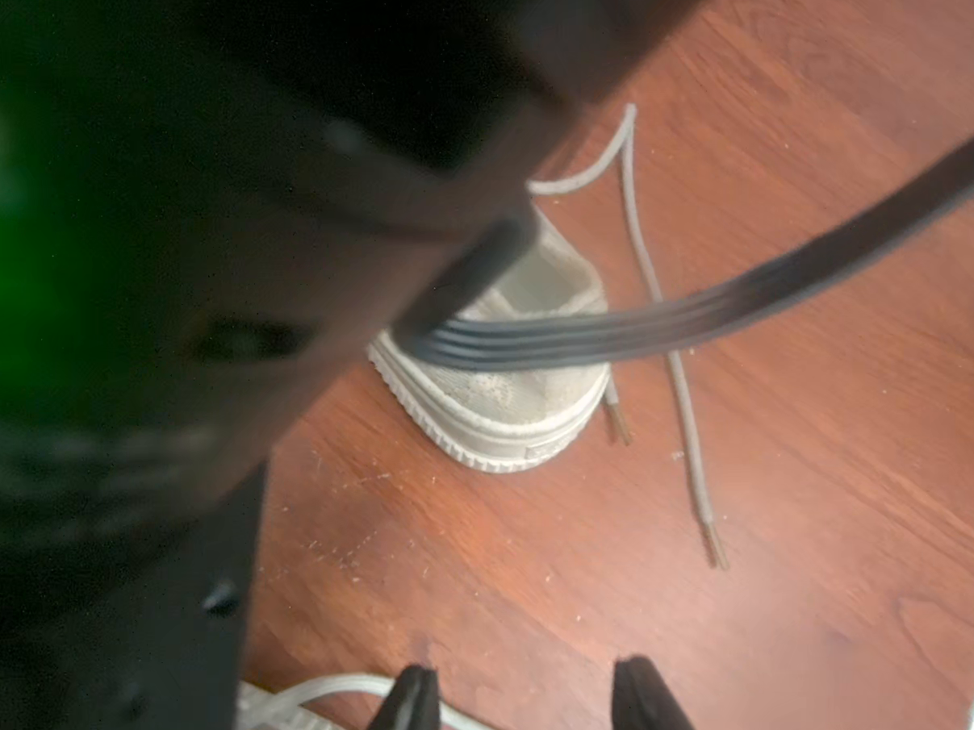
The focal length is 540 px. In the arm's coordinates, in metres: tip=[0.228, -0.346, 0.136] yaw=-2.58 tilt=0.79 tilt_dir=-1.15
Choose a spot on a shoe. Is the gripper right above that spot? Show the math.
Shoe: pixel (507, 419)
Where the gripper would land: (487, 609)
Offset right in the image ≈ 0.002 m
Offset up in the image ≈ 0.060 m
Image right, in the arm's axes = (cos(yaw), sin(yaw)) = (cos(-2.58), sin(-2.58)) = (-0.846, -0.533)
Image up, in the arm's axes = (-sin(yaw), cos(yaw)) = (0.533, -0.846)
Move = offset right * image right + offset up * image up = 0.002 * (-0.846, -0.533) + 0.060 * (0.533, -0.846) = (0.030, -0.052) m
New position = tip + move = (0.228, -0.346) + (0.030, -0.052) = (0.258, -0.398) m
Length of the move = sqrt(0.030^2 + (-0.052)^2) = 0.060 m
Lined up (within 0.02 m)? 0.060 >= 0.02, so no
